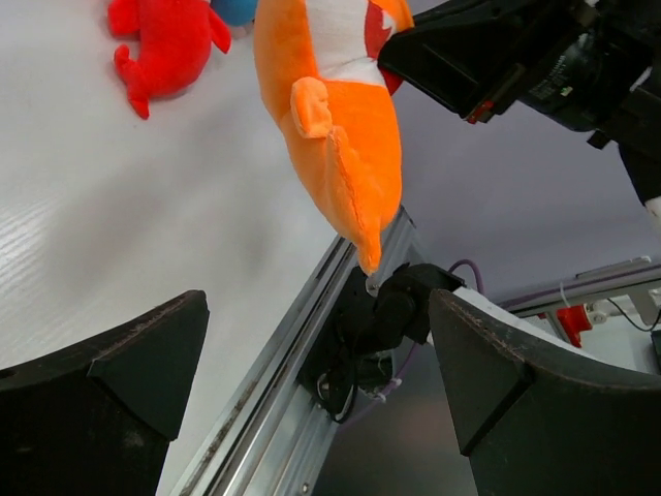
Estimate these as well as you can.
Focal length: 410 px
Q: What's the remaining forward stroke to the orange plush shark at (326, 92)? Reply in plain English.
A: Depth-wise, along the approach, the orange plush shark at (326, 92) lies in front of the fingers by 0.12m.
